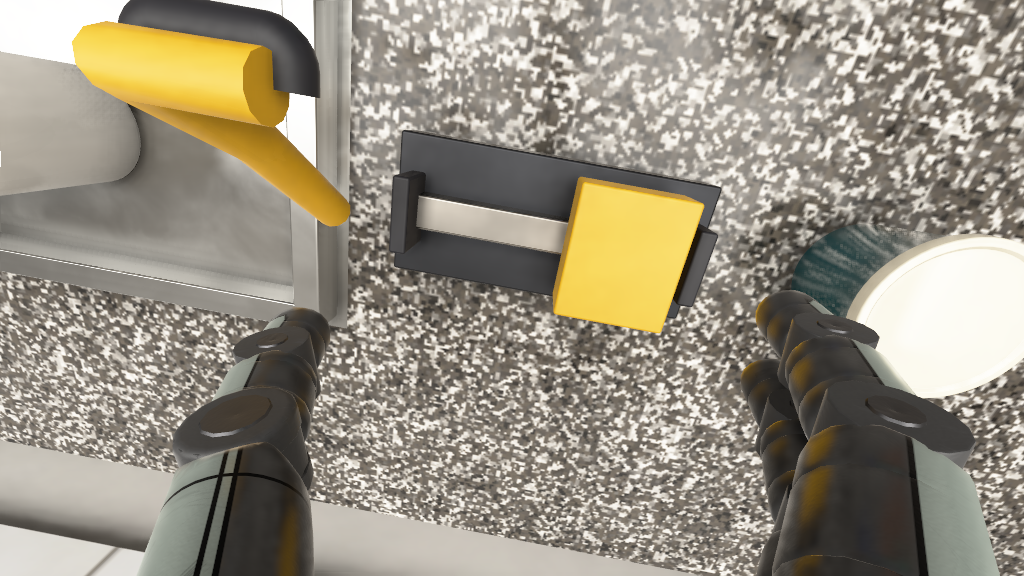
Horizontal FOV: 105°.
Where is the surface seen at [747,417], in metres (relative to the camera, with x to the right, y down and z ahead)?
(0.216, 0.119, 0.365)

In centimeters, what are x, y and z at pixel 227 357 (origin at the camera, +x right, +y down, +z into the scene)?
(-27.7, 6.8, 38.7)

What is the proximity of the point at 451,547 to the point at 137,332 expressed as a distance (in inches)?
18.99

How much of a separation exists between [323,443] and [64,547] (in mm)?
356

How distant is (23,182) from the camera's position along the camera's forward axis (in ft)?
0.837

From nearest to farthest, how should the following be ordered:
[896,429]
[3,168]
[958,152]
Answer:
[896,429] → [3,168] → [958,152]

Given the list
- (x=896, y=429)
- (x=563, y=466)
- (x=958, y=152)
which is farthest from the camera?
(x=563, y=466)

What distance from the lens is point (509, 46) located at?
27.4 centimetres

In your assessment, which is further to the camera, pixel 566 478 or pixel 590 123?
pixel 566 478

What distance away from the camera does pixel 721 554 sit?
1.408 feet

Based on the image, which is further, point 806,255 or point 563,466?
point 563,466

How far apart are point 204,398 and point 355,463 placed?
6.56 inches

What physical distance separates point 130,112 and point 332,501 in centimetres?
41.1

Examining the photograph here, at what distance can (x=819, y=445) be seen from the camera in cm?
6.1

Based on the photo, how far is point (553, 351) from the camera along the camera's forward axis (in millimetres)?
356

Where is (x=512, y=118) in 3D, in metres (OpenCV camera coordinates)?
(0.000, -0.124, 0.290)

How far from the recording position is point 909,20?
9.89 inches

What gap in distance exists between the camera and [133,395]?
414 millimetres

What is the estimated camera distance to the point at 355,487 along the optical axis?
0.436m

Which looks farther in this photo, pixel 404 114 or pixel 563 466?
pixel 563 466

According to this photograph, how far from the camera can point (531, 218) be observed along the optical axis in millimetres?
267

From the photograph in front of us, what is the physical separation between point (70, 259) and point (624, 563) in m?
0.755

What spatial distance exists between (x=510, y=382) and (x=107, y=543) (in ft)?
1.966
